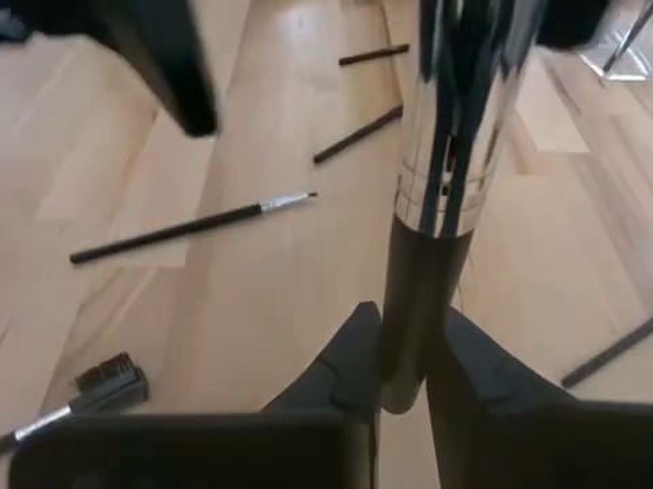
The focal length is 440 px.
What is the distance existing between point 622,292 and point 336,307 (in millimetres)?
163

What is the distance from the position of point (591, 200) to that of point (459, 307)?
13.6 cm

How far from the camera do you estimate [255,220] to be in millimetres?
268

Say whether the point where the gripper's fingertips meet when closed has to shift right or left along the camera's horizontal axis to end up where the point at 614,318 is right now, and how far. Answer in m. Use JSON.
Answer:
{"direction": "right", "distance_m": 0.138}

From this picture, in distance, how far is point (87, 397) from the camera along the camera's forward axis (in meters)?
0.194

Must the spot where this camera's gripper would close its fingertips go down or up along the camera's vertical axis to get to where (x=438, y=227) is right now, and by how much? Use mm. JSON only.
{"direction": "up", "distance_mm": 22}

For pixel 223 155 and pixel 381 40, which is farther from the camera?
pixel 381 40

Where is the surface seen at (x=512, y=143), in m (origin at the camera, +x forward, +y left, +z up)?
(0.322, -0.139, 0.076)

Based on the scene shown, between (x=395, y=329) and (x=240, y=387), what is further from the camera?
(x=240, y=387)

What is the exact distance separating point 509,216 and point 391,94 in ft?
0.483

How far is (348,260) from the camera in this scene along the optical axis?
25.0cm

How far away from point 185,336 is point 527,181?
0.777ft

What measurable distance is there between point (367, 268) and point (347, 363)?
17.6cm

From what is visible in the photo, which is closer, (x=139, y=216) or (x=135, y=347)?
(x=135, y=347)

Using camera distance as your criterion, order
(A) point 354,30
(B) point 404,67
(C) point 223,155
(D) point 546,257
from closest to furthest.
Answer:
(D) point 546,257 < (C) point 223,155 < (B) point 404,67 < (A) point 354,30

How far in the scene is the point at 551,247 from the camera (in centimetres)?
25.9

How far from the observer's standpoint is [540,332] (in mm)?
223

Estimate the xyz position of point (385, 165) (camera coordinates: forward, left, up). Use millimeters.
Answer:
(302, -41, 55)

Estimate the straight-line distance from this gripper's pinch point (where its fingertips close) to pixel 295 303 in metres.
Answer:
0.129

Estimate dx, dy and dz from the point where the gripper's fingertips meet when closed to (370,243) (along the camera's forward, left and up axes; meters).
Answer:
(0.150, -0.008, 0.020)

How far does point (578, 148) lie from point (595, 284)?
5.05 inches

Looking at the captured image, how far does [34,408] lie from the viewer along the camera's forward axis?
197mm

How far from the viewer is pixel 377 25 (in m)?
0.435

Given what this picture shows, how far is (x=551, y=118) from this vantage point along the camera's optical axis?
1.127 ft

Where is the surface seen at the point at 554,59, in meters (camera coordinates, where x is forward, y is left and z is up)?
(0.407, -0.217, 0.177)

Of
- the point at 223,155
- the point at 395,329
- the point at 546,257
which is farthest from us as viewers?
the point at 223,155

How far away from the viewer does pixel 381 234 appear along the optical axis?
0.863 feet
